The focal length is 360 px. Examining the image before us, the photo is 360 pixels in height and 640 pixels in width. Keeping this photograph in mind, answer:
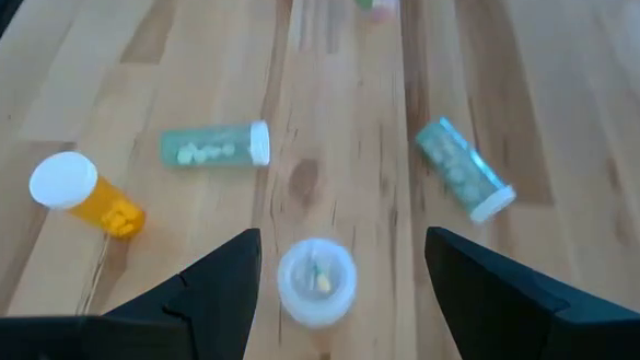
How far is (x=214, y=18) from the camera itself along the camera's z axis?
0.280m

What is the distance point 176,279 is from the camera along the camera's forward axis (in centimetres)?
7.2

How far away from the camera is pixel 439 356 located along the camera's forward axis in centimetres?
18.0

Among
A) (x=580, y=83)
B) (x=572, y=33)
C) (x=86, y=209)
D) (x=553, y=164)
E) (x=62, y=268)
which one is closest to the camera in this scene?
(x=86, y=209)

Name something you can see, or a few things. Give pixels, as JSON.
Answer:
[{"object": "upright clear bottle", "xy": [316, 279]}]

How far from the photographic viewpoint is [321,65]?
25.9 centimetres

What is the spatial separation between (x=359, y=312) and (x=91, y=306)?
14.4 centimetres

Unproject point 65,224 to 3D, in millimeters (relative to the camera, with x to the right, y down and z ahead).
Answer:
(-151, 27, 207)

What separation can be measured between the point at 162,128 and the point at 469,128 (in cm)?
20.5

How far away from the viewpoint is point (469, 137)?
23.3 cm

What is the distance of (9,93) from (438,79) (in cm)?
30.6

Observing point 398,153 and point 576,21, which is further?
point 576,21

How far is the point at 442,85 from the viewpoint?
251 millimetres

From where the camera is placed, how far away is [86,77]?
25.5 centimetres

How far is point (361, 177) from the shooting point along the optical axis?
221 millimetres

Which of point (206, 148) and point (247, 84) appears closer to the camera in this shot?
point (206, 148)

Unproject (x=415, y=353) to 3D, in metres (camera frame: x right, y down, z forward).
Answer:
(0.048, 0.088, 0.180)

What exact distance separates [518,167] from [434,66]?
9.2 cm
